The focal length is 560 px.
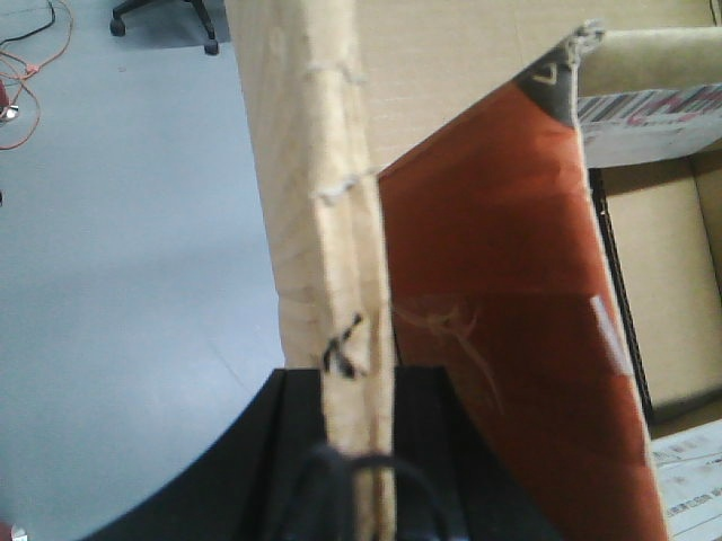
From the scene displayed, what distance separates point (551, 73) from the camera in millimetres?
153

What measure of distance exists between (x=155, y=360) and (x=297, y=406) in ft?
3.647

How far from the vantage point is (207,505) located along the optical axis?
7.3 centimetres

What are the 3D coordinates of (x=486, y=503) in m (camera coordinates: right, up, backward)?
(0.019, -0.035, -0.076)

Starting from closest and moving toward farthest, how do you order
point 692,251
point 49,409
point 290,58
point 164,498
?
point 164,498, point 290,58, point 692,251, point 49,409

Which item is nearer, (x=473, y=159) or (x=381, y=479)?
(x=381, y=479)

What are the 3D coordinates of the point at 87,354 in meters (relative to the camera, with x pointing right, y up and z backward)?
(-0.504, -0.209, -1.091)

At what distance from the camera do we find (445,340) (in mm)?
246

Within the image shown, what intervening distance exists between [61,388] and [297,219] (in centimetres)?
110.5

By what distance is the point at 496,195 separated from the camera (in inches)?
6.97

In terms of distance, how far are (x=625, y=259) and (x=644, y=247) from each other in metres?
0.013

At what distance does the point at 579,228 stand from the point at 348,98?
8.4cm

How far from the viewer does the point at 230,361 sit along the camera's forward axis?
1.220 meters

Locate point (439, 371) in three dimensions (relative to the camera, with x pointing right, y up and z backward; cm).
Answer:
(1.7, -2.4, -10.5)

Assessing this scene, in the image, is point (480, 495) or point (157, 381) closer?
point (480, 495)

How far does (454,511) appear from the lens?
0.251ft

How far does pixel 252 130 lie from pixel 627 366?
14.5 cm

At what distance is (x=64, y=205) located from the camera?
1129 mm

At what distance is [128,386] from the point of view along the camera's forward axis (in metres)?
1.096

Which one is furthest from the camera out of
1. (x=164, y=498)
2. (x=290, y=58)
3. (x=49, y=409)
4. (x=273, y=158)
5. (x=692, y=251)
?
(x=49, y=409)

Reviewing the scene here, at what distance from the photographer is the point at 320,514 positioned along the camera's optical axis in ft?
0.256

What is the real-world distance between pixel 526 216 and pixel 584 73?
0.052 meters

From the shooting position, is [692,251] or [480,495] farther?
[692,251]
